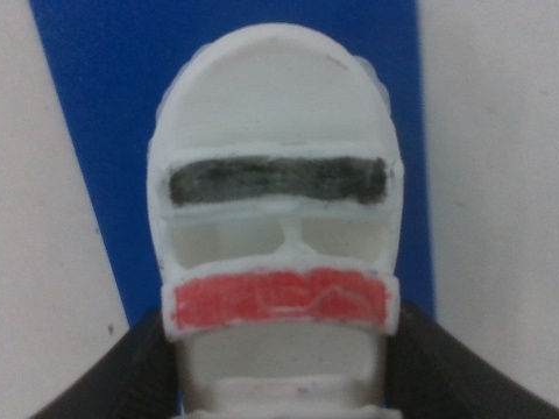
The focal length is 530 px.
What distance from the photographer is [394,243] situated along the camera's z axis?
0.561 ft

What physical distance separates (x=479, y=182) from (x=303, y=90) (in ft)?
0.309

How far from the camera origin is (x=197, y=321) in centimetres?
9.1

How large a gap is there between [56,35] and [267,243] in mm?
83

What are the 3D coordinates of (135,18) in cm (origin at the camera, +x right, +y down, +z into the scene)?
(-3.6, -4.8, 13.2)

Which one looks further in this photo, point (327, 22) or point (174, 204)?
point (327, 22)

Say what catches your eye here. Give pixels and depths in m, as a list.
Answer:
- dark strap (278, 183): 0.093 m
- red strap (281, 302): 0.089 m

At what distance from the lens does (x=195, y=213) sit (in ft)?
0.308

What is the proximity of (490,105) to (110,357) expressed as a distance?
5.06 inches

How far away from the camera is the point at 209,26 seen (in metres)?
0.135

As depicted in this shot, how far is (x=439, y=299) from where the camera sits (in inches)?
7.19

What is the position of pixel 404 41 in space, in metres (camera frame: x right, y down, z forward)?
(0.035, -0.047, 0.148)

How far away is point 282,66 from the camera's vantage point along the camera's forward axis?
9.7 centimetres

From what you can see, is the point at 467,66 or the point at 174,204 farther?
the point at 467,66

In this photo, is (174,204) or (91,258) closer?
(174,204)

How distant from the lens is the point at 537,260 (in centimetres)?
18.0

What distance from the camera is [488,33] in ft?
0.501
